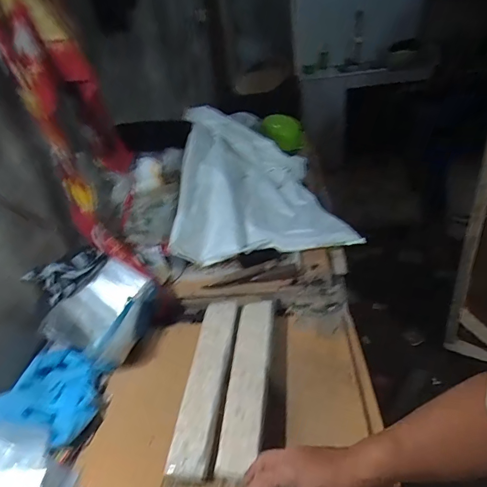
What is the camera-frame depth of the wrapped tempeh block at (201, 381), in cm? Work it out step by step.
Opposite edges: (230, 301), (184, 480)
Real size across the view ≈ 35.1 cm
Size in pixels = √((230 − 184)² + (480 − 301)²) = 185 px
Focal length ≈ 380 px
Distance from the camera = focal length × real size / size in pixels = 380 × 35.1 / 185 = 72.1 cm
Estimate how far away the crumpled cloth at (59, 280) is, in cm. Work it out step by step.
Opposite edges: (21, 280), (107, 256)
Real size across the view ≈ 20.6 cm
Size in pixels = √((107 − 21)² + (280 − 256)²) = 89 px
Distance from the camera = focal length × real size / size in pixels = 380 × 20.6 / 89 = 88.0 cm
